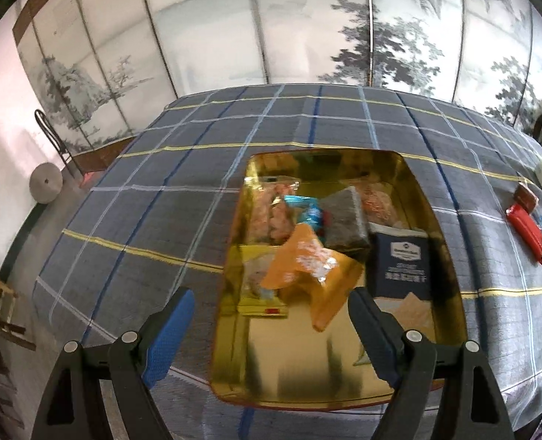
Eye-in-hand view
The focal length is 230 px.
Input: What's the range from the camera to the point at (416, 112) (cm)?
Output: 39.8
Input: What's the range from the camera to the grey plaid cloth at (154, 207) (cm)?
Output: 29.8
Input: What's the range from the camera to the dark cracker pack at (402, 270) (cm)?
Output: 16.5
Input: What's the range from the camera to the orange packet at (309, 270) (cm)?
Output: 15.9
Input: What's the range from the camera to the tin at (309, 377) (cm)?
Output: 14.5
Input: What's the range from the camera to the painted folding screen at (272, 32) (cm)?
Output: 77.7
